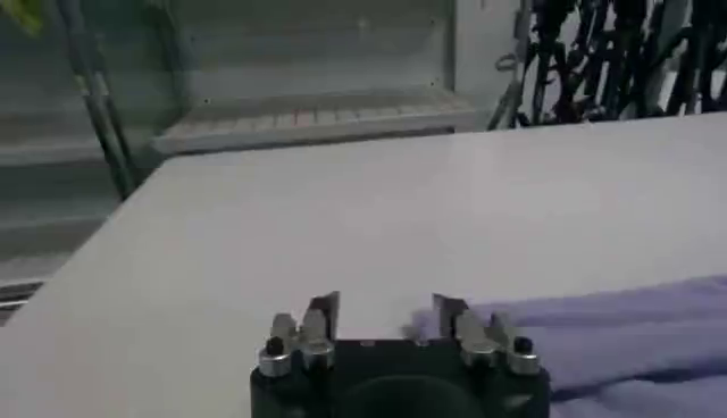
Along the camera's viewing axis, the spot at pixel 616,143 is 59.2 centimeters out.
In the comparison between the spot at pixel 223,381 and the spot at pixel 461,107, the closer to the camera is the spot at pixel 223,381.
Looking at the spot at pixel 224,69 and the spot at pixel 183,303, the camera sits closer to the spot at pixel 183,303.
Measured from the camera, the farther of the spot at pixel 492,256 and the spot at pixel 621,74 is the spot at pixel 621,74.
